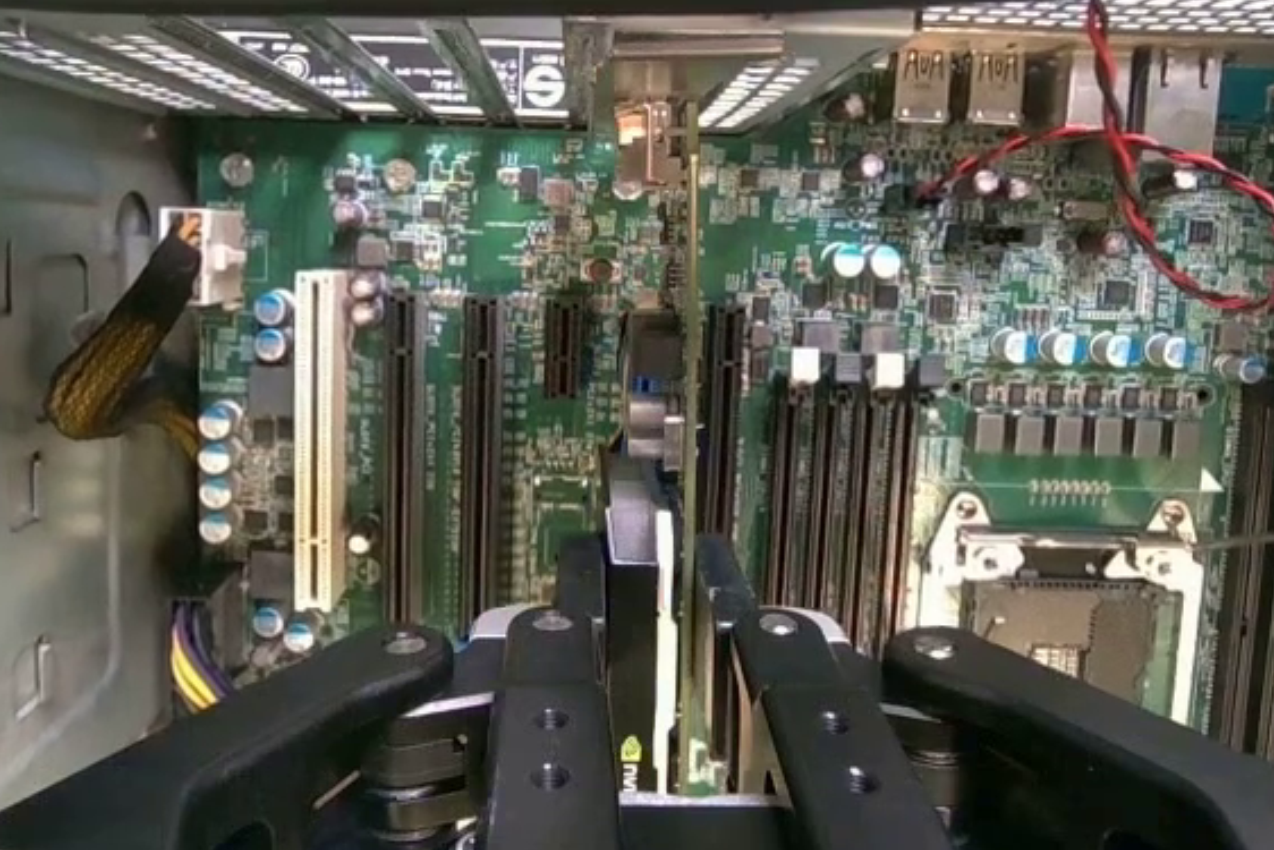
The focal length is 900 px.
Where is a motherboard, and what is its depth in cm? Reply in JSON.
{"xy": [969, 420], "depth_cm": 23.2}
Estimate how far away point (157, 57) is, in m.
0.150
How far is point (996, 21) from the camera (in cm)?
18.7
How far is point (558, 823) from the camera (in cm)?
7.0
